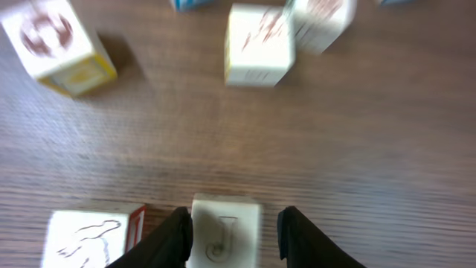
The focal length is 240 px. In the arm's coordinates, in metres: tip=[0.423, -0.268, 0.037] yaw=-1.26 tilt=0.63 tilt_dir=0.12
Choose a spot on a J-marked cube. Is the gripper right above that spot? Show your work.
J-marked cube: pixel (224, 232)
Going straight down, the gripper lands at: (233, 215)
Offset right in the picture ≈ -0.003 m
Offset up in the picture ≈ -0.007 m
Picture right, in the arm's axes = (cos(yaw), sin(yaw)) = (cos(-1.26), sin(-1.26)) = (0.306, -0.952)
Picture up, in the arm's axes = (-sin(yaw), cos(yaw)) = (0.952, 0.306)
Move = offset right × picture right + offset up × picture up = -0.003 × (0.306, -0.952) + (-0.007) × (0.952, 0.306) = (-0.008, 0.001) m
New position = tip + move = (0.423, -0.268) + (-0.008, 0.001) = (0.415, -0.267) m
Distance to move = √((-0.008)² + 0.001²) = 0.008 m
Lined up (within 0.02 m)? 0.008 < 0.02, so yes
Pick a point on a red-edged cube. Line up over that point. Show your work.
Red-edged cube: pixel (85, 240)
Going straight down, the gripper lands at: (233, 215)
Offset right in the picture ≈ -0.060 m
Offset up in the picture ≈ -0.009 m
Picture right, in the arm's axes = (cos(yaw), sin(yaw)) = (cos(-1.26), sin(-1.26)) = (0.306, -0.952)
Picture up, in the arm's axes = (-sin(yaw), cos(yaw)) = (0.952, 0.306)
Move = offset right × picture right + offset up × picture up = -0.060 × (0.306, -0.952) + (-0.009) × (0.952, 0.306) = (-0.027, 0.054) m
New position = tip + move = (0.423, -0.268) + (-0.027, 0.054) = (0.396, -0.214) m
Distance to move = √((-0.027)² + 0.054²) = 0.060 m
Already lined up (within 0.02 m)? 0.060 ≥ 0.02, so no
